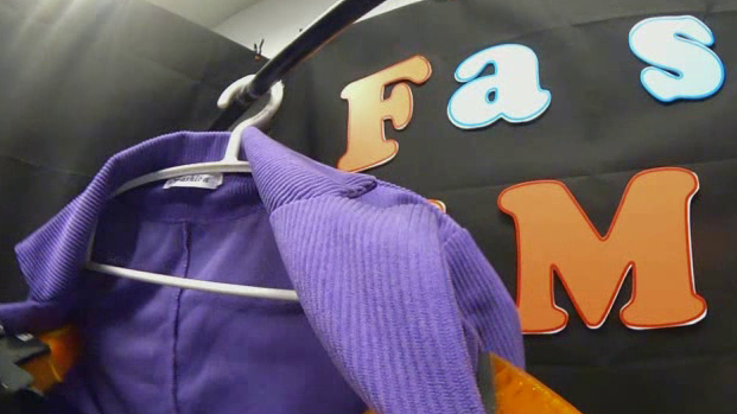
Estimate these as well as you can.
- If you measured straight from the spot at (252, 87) to the spot at (560, 294) with a ruler, what would you get? No need to be exact.
- 63 centimetres
- If you measured straight from the spot at (545, 370) to the spot at (626, 135) with a ruler, what would you get? No need to be exact.
- 54 centimetres
- If you measured straight from the spot at (381, 45) to the spot at (380, 380) with a ruler, what would you get? No need to be exact.
- 120 centimetres
- Is the camera closer to the spot at (252, 87) than to the spot at (545, 370)? Yes or no?
- yes
- Tell me the distance from the camera to the spot at (560, 294). No need to be exact.
- 62 centimetres
- I'm checking: the spot at (626, 135) further than 80 centimetres from the camera? Yes or no?
- no
